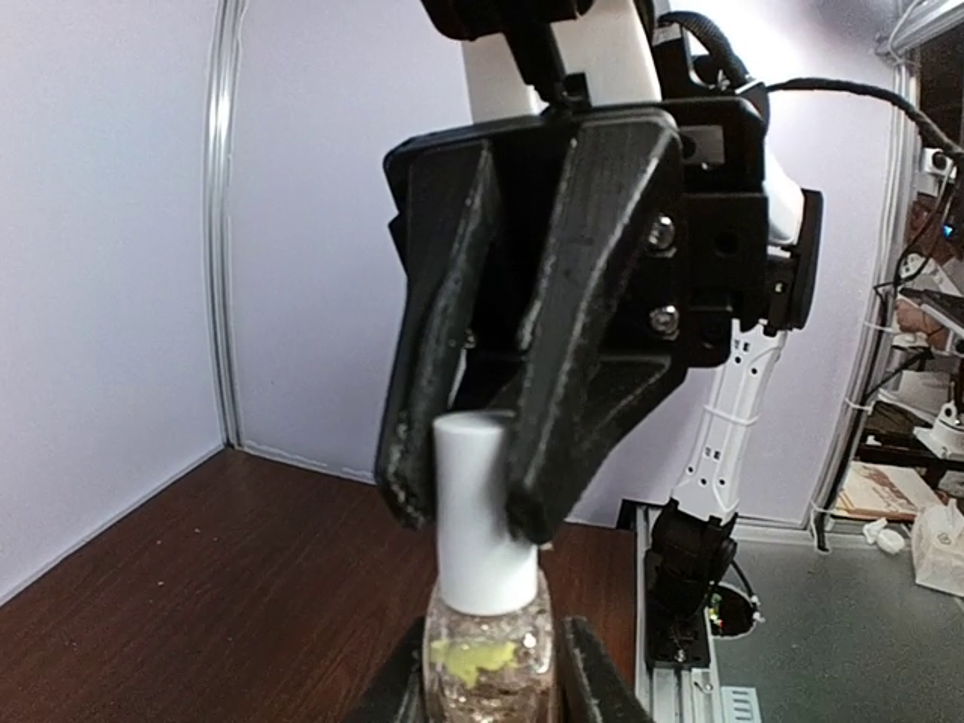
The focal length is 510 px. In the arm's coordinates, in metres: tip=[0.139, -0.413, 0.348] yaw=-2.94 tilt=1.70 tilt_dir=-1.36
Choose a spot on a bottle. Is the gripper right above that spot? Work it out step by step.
Bottle: pixel (487, 651)
Spot straight below the gripper: (500, 639)
Gap right in the image: about -0.003 m
Gap up in the image: about -0.020 m
Image right, in the arm's axes = (cos(yaw), sin(yaw)) = (cos(-2.94), sin(-2.94)) = (-0.980, -0.200)
Image up, in the arm's axes = (-sin(yaw), cos(yaw)) = (0.200, -0.980)
Move = gap right * image right + gap up * image up = -0.003 * (-0.980, -0.200) + (-0.020) * (0.200, -0.980) = (-0.001, 0.020) m
Goal = tip + move = (0.139, -0.413) + (-0.001, 0.020) = (0.138, -0.393) m
Distance to move = sqrt((-0.001)^2 + 0.020^2) = 0.02002 m
Lined up (within 0.02 m)? 0.02002 >= 0.02, so no
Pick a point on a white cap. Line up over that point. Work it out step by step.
White cap: pixel (487, 568)
Spot straight below the gripper: (500, 639)
Gap right in the image: about -0.004 m
Gap up in the image: about -0.014 m (measured in the arm's xy plane; from this camera angle, the point appears above the landing spot)
Image right, in the arm's axes = (cos(yaw), sin(yaw)) = (cos(-2.94), sin(-2.94)) = (-0.980, -0.200)
Image up, in the arm's axes = (-sin(yaw), cos(yaw)) = (0.200, -0.980)
Move = gap right * image right + gap up * image up = -0.004 * (-0.980, -0.200) + (-0.014) * (0.200, -0.980) = (0.001, 0.015) m
Goal = tip + move = (0.139, -0.413) + (0.001, 0.015) = (0.140, -0.398) m
Distance to move = sqrt(0.001^2 + 0.015^2) = 0.015 m
Lined up to begin with (within 0.02 m)? 0.015 < 0.02, so yes
